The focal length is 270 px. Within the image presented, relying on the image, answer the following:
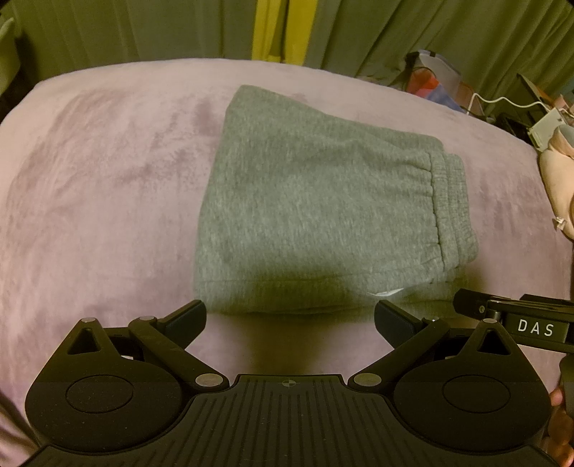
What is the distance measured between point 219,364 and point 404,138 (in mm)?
359

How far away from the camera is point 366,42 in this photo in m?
0.863

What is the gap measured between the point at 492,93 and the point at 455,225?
50.48 inches

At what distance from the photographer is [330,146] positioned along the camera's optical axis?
0.281 m

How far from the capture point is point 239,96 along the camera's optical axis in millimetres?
287

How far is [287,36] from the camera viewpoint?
862mm

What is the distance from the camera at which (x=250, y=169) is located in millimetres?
268

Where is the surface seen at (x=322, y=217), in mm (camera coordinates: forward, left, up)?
(276, -34, 20)

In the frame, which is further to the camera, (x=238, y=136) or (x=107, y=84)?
(x=107, y=84)

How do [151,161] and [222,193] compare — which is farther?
[151,161]

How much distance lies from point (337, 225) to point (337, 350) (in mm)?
132

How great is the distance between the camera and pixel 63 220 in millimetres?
261

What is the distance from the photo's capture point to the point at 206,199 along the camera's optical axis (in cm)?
25.4

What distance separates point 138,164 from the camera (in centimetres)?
30.1

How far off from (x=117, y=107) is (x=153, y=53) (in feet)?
2.863

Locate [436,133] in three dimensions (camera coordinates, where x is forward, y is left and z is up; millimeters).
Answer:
(402, -263, 185)

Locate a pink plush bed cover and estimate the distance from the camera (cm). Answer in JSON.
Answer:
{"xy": [100, 200], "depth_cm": 27.7}

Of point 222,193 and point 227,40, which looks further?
point 227,40
